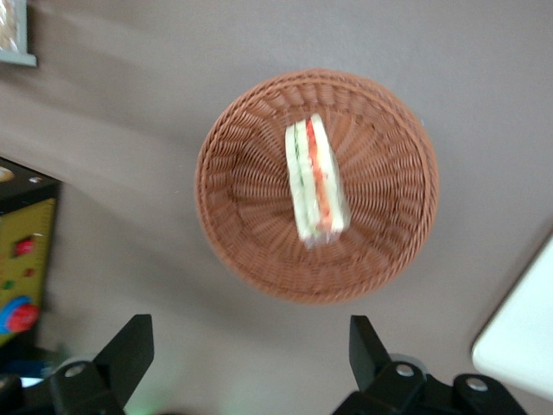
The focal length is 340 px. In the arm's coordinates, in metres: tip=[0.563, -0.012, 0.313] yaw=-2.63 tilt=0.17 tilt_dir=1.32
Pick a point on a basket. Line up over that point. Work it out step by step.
Basket: at (381, 144)
Where the gripper would land: (294, 185)
Offset right in the image ≈ 0.109 m
Offset up in the image ≈ 0.058 m
Image right, in the arm's axes = (cos(yaw), sin(yaw)) = (cos(-2.63), sin(-2.63)) = (-0.872, -0.490)
Image up, in the arm's axes = (-sin(yaw), cos(yaw)) = (0.490, -0.872)
Move = offset right × image right + offset up × image up = 0.109 × (-0.872, -0.490) + 0.058 × (0.490, -0.872) = (-0.067, -0.104) m
Target = tip + move = (0.563, -0.012) + (-0.067, -0.104) = (0.496, -0.116) m
Length of the move = √((-0.067)² + (-0.104)²) = 0.124 m
Lined up before moving (within 0.02 m)? 0.124 ≥ 0.02, so no
